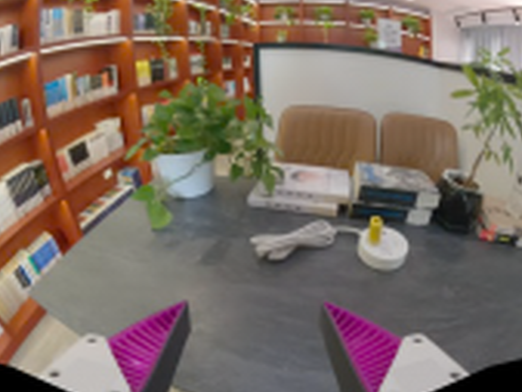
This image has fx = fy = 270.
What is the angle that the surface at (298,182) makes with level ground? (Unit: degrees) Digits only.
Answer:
1
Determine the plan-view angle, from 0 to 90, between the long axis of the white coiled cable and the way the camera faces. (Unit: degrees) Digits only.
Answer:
70
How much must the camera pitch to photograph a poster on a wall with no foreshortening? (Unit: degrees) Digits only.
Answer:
29
